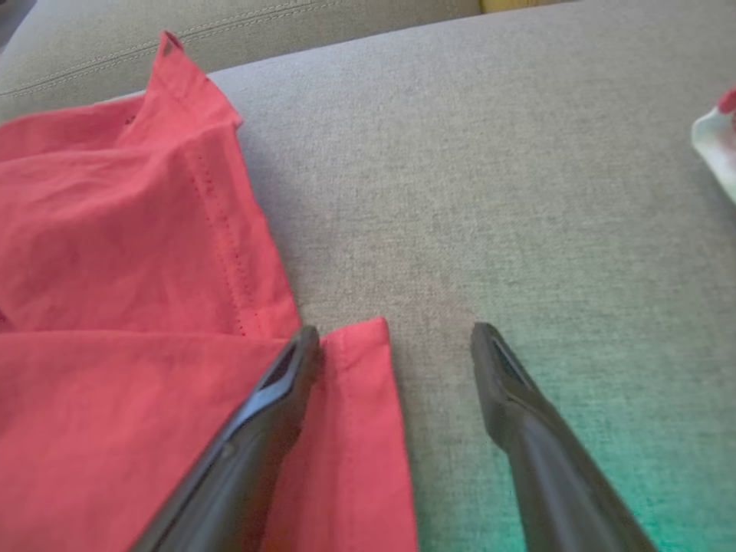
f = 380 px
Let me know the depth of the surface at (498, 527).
7.8 centimetres
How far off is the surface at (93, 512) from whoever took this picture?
7.2 centimetres
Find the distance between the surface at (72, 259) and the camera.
10.2 centimetres
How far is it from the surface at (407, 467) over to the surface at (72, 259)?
10.0 centimetres
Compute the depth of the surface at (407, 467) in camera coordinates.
8.3 centimetres
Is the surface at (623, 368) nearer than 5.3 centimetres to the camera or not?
No
